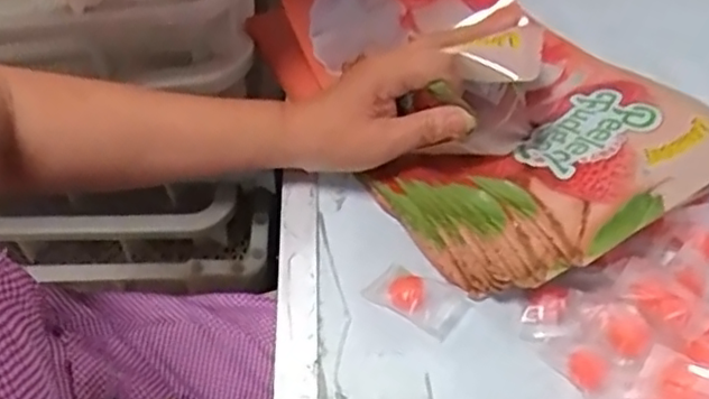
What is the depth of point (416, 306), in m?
0.406
